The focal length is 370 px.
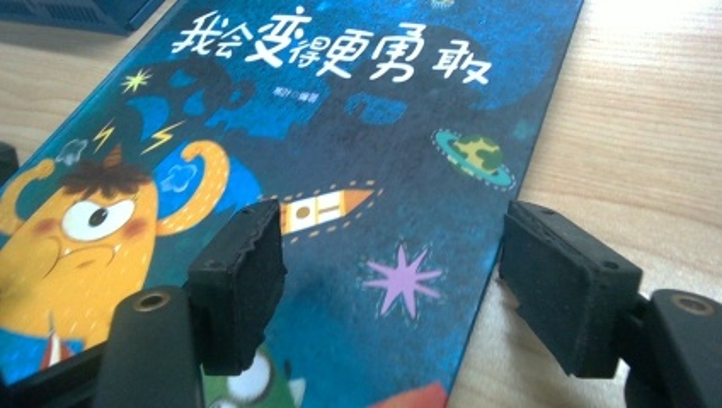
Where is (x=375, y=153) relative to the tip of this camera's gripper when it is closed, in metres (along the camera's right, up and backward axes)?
(-0.004, 0.023, -0.010)

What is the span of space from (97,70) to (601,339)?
279 mm

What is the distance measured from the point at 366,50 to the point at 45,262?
160mm

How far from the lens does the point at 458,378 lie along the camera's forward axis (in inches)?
3.95

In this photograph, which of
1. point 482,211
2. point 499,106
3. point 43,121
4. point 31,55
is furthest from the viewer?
point 31,55

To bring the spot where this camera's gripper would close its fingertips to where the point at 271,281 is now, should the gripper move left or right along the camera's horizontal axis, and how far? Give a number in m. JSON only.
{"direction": "left", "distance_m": 0.029}

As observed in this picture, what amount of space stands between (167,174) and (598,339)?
6.08 inches

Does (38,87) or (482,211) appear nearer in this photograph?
(482,211)

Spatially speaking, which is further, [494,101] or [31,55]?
[31,55]

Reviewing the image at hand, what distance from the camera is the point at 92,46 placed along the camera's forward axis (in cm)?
24.2

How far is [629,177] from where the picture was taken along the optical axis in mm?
115

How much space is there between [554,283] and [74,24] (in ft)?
1.079

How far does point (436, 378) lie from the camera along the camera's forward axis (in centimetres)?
9.5

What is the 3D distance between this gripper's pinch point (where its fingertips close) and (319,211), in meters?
0.022

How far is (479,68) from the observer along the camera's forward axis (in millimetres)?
134

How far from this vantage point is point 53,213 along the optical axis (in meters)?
0.161

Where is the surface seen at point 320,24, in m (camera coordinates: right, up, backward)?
(-0.019, 0.088, -0.181)

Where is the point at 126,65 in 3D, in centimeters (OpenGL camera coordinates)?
(-13.1, 7.8, -20.6)

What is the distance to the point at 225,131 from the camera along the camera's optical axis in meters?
0.159

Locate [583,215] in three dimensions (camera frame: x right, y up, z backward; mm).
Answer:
(68, -4, -113)

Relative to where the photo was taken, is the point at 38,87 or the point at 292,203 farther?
the point at 38,87

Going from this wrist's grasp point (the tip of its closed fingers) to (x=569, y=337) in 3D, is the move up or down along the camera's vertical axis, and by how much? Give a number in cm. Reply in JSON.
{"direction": "down", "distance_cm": 1.8}

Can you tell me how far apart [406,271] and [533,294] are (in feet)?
0.097

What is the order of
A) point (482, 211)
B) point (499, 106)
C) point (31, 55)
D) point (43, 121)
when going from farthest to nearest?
point (31, 55)
point (43, 121)
point (499, 106)
point (482, 211)

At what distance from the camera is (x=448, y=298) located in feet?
0.292

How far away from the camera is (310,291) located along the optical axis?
9.7 centimetres

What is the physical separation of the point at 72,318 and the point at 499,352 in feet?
0.436
